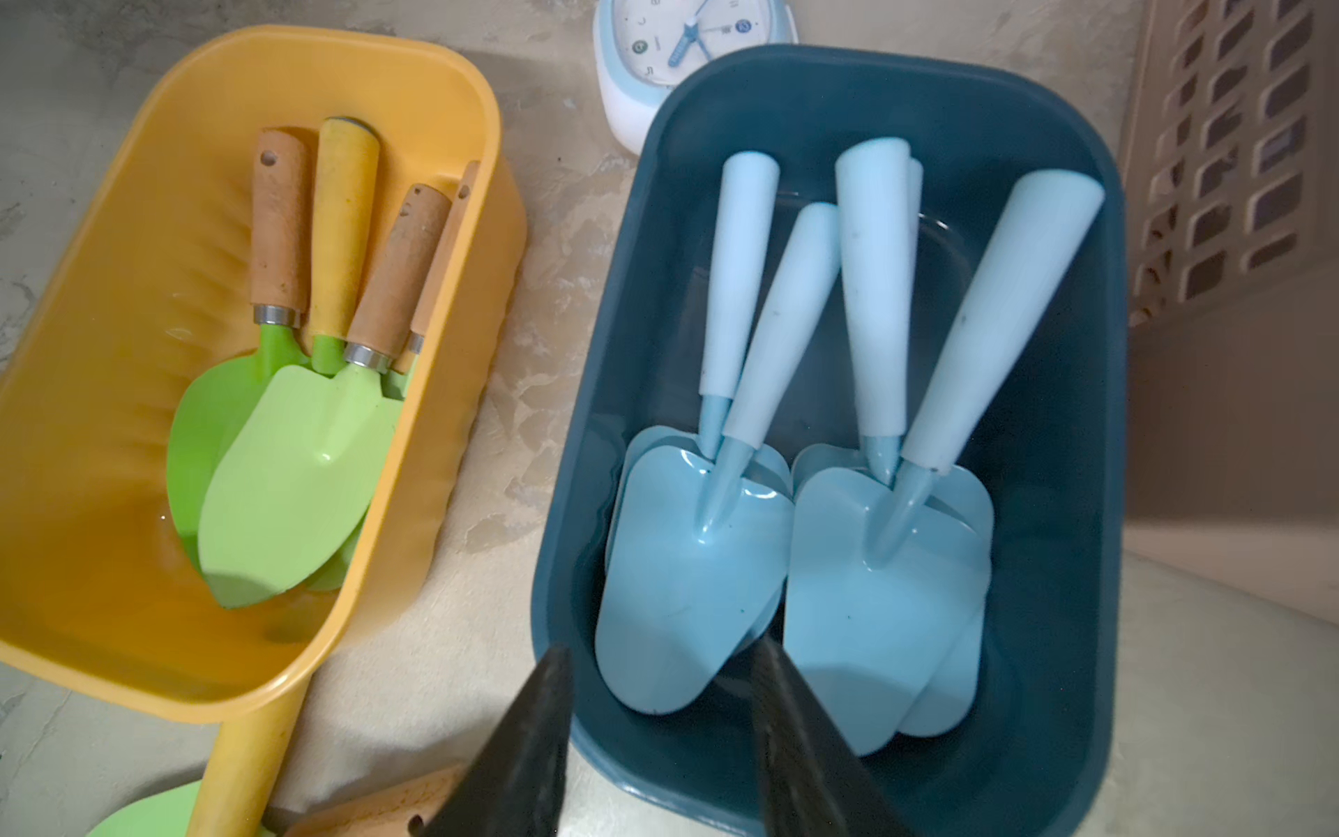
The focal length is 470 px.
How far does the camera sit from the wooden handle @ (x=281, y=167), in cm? 22.4 cm
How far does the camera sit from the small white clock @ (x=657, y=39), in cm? 23.4 cm
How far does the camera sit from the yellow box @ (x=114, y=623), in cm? 17.3 cm
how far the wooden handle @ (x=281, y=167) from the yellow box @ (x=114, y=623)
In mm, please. 191 mm
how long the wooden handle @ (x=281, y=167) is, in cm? 7.9 cm
